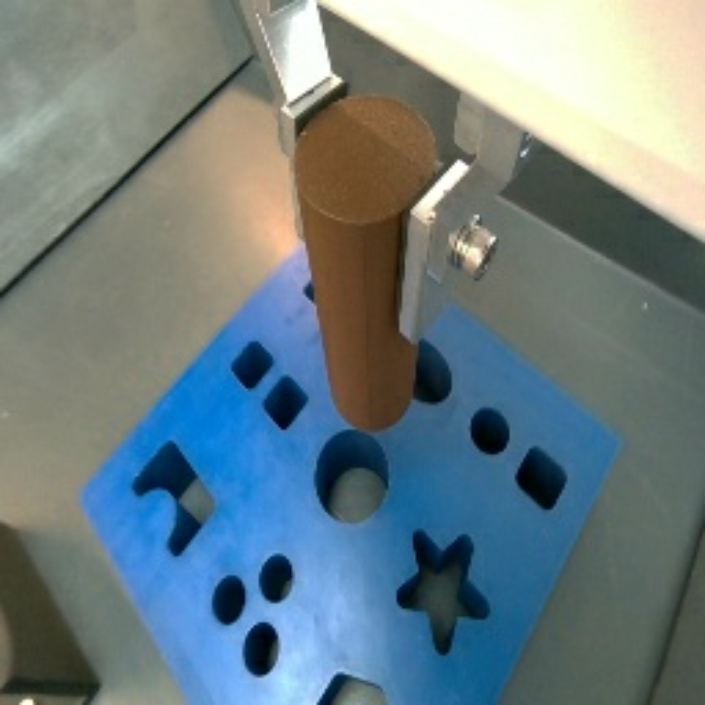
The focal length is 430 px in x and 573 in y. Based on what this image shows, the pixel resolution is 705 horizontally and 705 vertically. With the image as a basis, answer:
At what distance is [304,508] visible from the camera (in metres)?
0.242

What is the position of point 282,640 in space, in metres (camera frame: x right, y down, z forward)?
(-0.031, 0.109, 0.215)

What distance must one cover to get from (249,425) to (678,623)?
0.846 ft

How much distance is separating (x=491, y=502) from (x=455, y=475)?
0.071 feet

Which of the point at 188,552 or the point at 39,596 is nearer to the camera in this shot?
the point at 188,552

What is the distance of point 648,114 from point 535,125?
1.6 cm

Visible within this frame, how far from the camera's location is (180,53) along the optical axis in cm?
48.0

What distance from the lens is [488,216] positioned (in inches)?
15.07

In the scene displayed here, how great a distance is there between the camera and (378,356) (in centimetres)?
14.8

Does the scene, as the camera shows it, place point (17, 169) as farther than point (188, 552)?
Yes

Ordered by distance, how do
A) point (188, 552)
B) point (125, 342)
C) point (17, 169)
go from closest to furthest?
point (188, 552)
point (125, 342)
point (17, 169)

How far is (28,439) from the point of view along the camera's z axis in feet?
1.111

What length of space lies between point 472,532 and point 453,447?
37 millimetres

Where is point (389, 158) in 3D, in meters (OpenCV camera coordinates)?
(0.012, -0.039, 0.114)

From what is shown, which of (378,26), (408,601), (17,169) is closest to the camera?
(378,26)

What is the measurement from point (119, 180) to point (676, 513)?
528 millimetres

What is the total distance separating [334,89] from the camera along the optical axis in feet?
0.416

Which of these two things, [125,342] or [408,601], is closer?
[408,601]

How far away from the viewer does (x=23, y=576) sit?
0.272 m

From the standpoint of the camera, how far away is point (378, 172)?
112 millimetres

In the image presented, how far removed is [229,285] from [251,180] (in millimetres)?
101

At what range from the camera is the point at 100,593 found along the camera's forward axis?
0.283 meters

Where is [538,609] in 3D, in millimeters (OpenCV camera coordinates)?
(95, 95, 210)
